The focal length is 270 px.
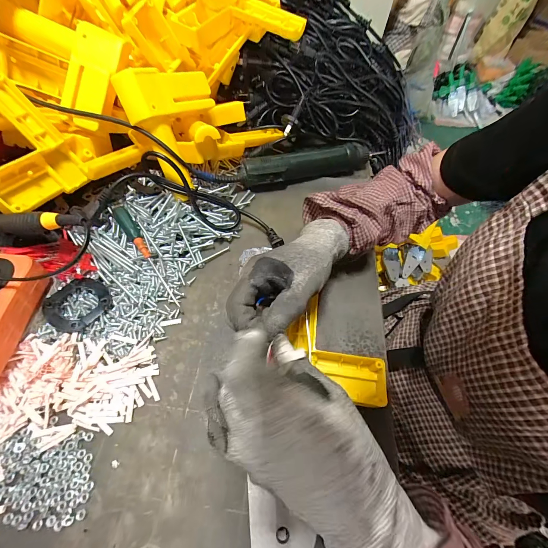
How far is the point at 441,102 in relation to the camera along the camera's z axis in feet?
6.376

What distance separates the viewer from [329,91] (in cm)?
44.6

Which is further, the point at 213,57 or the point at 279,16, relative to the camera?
the point at 213,57

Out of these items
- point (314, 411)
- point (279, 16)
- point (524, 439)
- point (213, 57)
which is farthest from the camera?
point (213, 57)

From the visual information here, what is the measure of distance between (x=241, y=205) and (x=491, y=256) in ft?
0.985

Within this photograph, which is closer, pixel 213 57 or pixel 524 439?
pixel 524 439

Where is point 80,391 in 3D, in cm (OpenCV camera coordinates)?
(-17.7, 10.8, 24.8)

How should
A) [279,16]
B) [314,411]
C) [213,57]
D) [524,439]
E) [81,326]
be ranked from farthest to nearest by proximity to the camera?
[213,57] > [279,16] > [81,326] > [524,439] > [314,411]

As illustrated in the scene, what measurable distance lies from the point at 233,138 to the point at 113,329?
0.324 metres

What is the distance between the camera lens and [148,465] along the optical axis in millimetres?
235

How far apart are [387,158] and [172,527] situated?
24.89 inches

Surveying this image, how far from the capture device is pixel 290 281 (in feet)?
0.749

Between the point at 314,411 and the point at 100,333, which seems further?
the point at 100,333

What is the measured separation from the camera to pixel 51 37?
0.303 m

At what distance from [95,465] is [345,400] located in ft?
0.728

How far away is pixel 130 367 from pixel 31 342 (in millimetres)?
94

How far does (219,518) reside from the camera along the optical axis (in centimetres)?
22.1

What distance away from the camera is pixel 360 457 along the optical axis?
157 millimetres

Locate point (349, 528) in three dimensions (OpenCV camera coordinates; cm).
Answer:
(4.2, 14.2, 15.1)

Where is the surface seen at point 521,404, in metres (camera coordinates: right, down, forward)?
(0.188, 0.099, 0.206)

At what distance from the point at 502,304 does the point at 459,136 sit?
230.6cm

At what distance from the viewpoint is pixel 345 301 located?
12.94 inches

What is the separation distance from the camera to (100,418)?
24.7 centimetres
